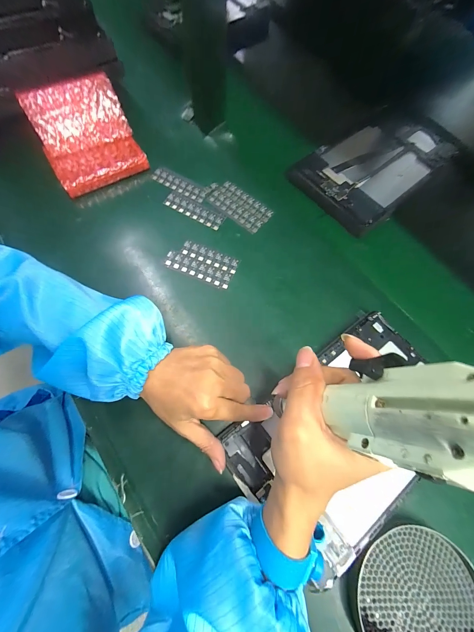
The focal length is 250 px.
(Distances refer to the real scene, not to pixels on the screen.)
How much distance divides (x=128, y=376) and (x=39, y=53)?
0.473 m

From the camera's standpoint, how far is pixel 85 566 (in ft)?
0.891

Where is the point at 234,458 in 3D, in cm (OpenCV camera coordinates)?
(-0.3, 14.2, 25.3)

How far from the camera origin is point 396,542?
240 mm

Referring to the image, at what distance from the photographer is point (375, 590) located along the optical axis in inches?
8.96

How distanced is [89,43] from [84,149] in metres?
0.150

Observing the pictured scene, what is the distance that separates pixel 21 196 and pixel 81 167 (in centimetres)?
16.2

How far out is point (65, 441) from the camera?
0.370 meters

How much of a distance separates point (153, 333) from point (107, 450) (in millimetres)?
136

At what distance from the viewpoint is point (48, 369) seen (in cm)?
25.2

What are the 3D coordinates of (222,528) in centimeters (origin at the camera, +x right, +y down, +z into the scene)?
(-1.0, 15.0, 17.9)

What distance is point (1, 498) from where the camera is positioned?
0.723 feet

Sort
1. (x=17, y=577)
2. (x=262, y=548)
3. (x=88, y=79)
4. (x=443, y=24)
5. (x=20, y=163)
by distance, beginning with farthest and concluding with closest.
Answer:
(x=443, y=24), (x=20, y=163), (x=88, y=79), (x=17, y=577), (x=262, y=548)

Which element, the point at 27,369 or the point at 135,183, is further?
the point at 27,369

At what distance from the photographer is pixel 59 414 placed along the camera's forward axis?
406 millimetres

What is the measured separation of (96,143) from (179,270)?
0.243 meters

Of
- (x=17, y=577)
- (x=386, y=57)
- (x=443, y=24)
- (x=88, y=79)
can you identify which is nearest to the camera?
(x=17, y=577)

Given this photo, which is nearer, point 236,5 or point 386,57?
point 236,5

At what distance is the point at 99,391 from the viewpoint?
23.3cm

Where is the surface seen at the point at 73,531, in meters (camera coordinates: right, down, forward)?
(-0.177, 0.232, 0.275)

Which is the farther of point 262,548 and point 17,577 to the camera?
point 17,577

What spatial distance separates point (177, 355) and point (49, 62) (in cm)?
46.9

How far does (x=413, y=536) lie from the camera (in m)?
0.242
